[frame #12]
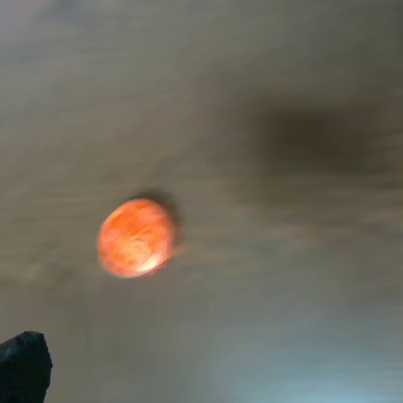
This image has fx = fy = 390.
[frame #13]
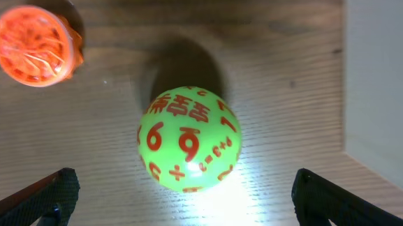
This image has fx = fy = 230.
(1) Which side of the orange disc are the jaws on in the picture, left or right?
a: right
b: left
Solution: a: right
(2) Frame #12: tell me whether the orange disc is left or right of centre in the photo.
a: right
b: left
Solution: b: left
